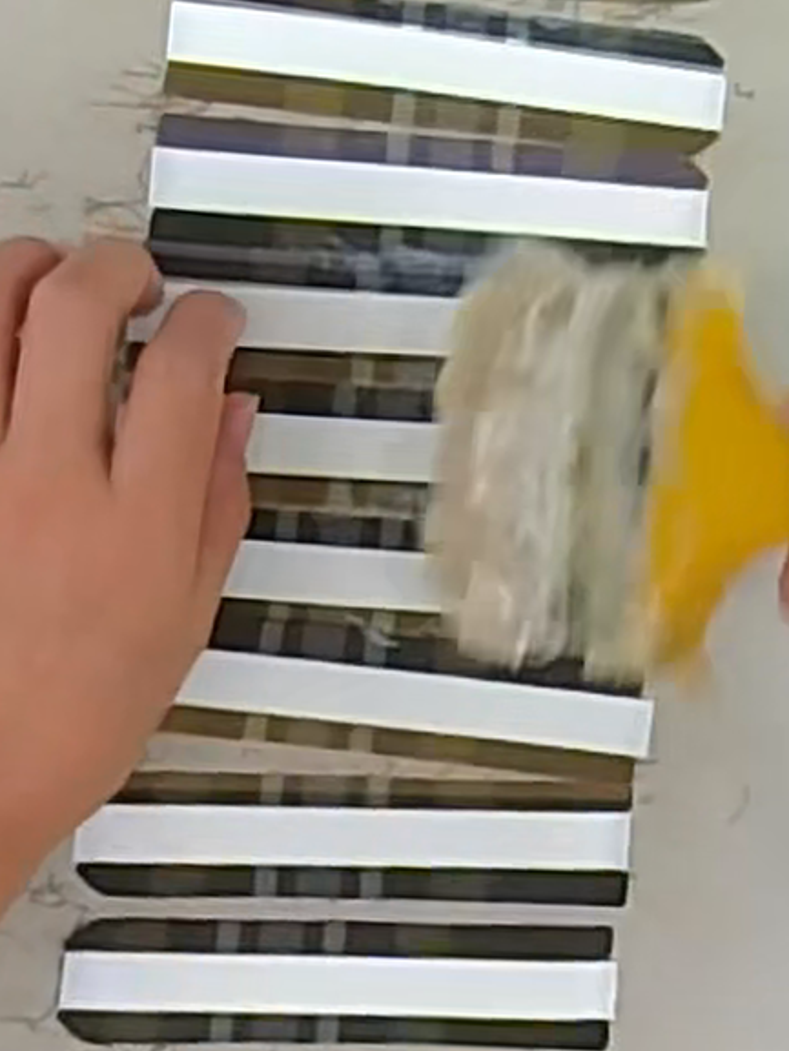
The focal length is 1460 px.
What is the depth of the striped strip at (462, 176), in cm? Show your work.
Opposite edges: (149, 162), (709, 204)
Physical size ≈ 14.2 cm
Size in pixels = √((709 − 149)² + (204 − 162)²) = 562 px
Distance = focal length × physical size ÷ size in pixels = 1460 × 14.2 ÷ 562 = 36.9 cm
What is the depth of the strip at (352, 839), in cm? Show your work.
Opposite edges: (81, 832), (630, 846)
Physical size ≈ 14.1 cm
Size in pixels = √((630 − 81)² + (846 − 832)²) = 549 px
Distance = focal length × physical size ÷ size in pixels = 1460 × 14.1 ÷ 549 = 37.5 cm
